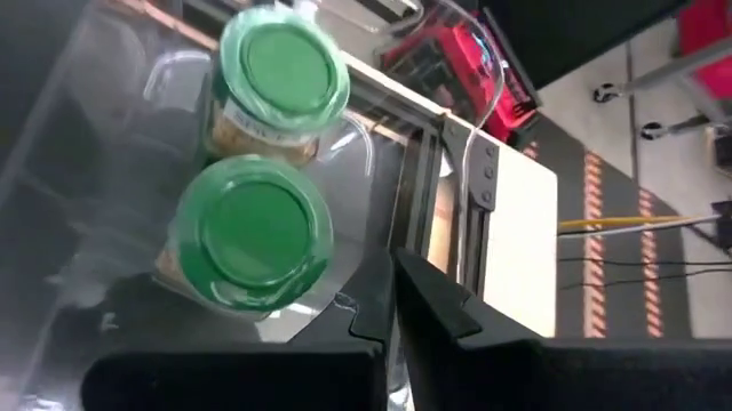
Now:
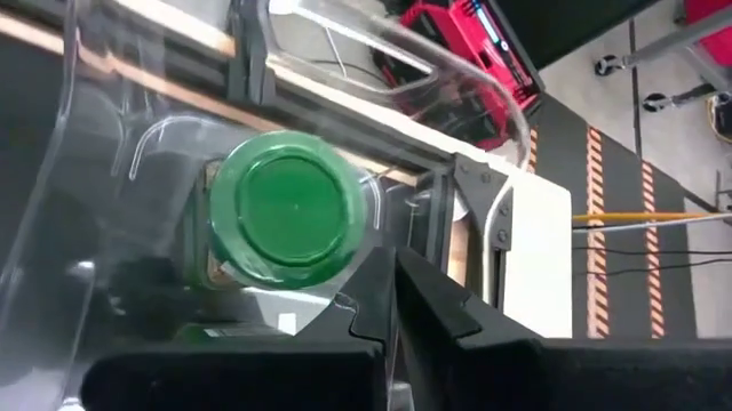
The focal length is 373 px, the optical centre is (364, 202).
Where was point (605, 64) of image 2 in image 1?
[603, 92]
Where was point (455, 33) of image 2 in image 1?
[457, 51]
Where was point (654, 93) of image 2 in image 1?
[651, 121]
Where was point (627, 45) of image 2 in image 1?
[624, 73]
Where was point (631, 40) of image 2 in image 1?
[629, 69]
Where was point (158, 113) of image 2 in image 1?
[173, 48]
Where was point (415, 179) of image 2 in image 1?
[405, 138]
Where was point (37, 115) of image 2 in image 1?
[66, 35]
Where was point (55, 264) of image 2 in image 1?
[70, 162]
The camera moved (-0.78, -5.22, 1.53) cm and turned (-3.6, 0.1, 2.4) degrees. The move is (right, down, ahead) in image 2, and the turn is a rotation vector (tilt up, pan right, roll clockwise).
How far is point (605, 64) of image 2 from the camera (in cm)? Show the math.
Match in image 1: (603, 92)
Lens distortion: small
With the camera's turn undone = (603, 92) rotated by (3.6, -0.1, -2.4) degrees = (602, 56)
Shift in y = 56 - 64 = -8 px, too small to triangulate
Estimated depth ≈ 211.1 cm
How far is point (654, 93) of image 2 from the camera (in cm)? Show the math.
Match in image 1: (651, 121)
Lens distortion: small
With the camera's turn undone = (651, 121) rotated by (3.6, -0.1, -2.4) degrees = (651, 84)
Shift in y = 84 - 93 = -9 px, too small to triangulate
Estimated depth ≈ 242.5 cm
